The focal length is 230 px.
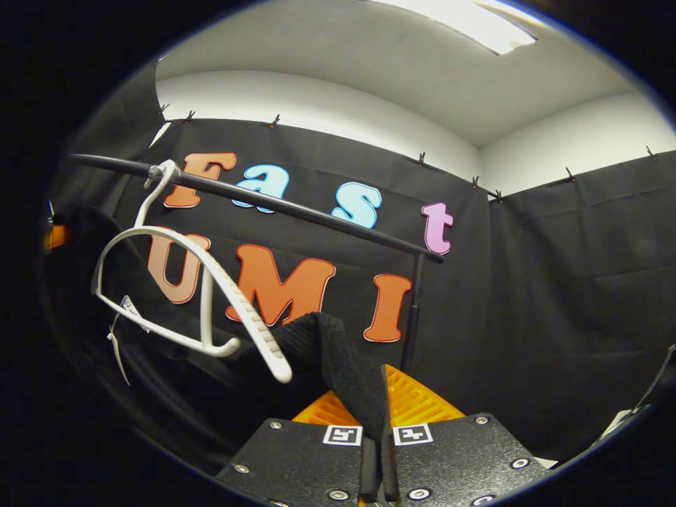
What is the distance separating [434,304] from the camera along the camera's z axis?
0.968m

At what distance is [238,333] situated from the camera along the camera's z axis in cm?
75.6

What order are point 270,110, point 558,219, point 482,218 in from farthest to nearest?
point 270,110 > point 482,218 > point 558,219

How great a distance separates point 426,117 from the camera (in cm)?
196.3

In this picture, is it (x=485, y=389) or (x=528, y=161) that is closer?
(x=485, y=389)

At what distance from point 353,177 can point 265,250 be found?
56.3 centimetres

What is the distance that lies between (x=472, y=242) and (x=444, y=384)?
2.945 ft

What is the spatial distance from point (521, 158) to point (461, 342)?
6.488 feet

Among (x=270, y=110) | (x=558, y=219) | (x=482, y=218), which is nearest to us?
(x=558, y=219)

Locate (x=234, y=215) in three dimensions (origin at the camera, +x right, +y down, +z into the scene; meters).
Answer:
(-0.456, -0.187, 0.893)

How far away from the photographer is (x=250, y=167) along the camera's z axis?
942mm

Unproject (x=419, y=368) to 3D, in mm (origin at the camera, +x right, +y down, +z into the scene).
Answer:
(359, 613, 870)

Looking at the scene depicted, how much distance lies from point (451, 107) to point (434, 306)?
7.567 ft

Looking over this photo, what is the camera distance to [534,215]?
91.1 centimetres

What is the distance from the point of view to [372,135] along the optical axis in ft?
5.262

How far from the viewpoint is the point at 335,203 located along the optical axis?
0.991 meters

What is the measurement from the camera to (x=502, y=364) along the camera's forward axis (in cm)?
81.6

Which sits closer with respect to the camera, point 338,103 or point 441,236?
point 441,236

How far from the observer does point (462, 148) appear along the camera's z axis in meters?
1.938

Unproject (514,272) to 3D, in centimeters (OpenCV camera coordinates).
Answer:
(96.9, 11.4, 96.2)

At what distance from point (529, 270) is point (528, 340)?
430mm

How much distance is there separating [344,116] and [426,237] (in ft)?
4.690
